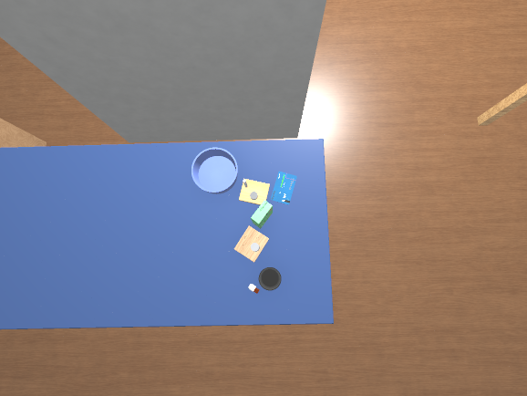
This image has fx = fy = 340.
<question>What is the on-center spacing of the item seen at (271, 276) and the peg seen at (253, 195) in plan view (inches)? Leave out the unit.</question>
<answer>8.9</answer>
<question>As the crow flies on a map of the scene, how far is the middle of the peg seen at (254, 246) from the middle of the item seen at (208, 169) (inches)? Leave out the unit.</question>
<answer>9.2</answer>
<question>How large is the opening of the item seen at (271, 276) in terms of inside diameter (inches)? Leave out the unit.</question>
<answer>2.1</answer>
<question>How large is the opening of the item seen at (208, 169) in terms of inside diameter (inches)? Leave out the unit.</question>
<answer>4.6</answer>
